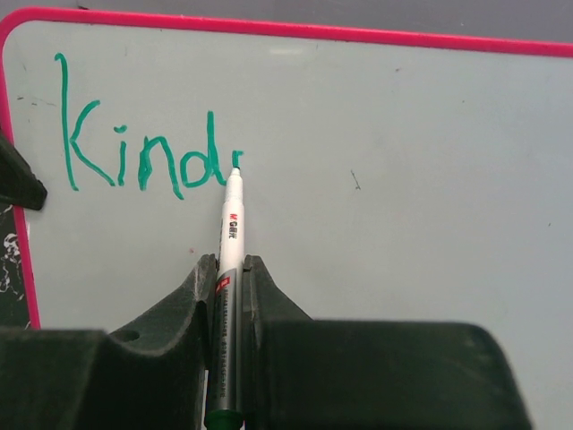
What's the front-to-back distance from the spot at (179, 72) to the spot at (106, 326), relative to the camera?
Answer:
Approx. 44 millimeters.
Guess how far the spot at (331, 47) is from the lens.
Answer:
Approx. 177 millimeters.
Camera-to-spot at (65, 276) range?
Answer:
Approx. 211 millimeters.
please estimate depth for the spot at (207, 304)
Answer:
Approx. 96 millimeters.
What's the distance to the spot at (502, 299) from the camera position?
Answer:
Approx. 222 millimeters.
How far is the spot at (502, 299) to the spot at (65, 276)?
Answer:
Approx. 245 millimeters.
